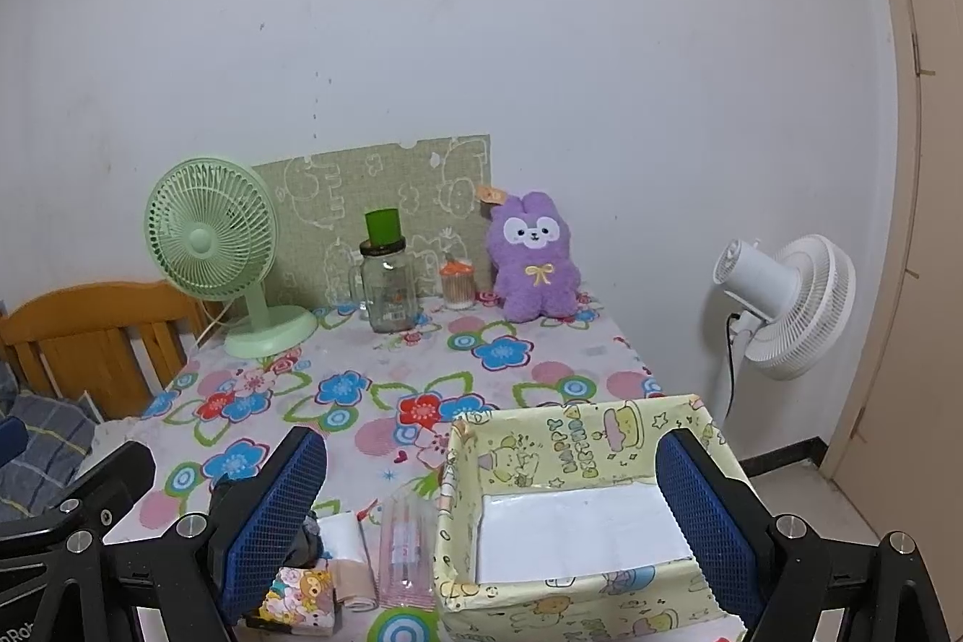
**From the camera's viewpoint, would 'go left of the purple plush rabbit' be a good hint for finding the white floor fan?**
no

**If this shot were printed on clear film and looked at from the front, would the purple plush rabbit appear on the left or right of the white floor fan?**
left

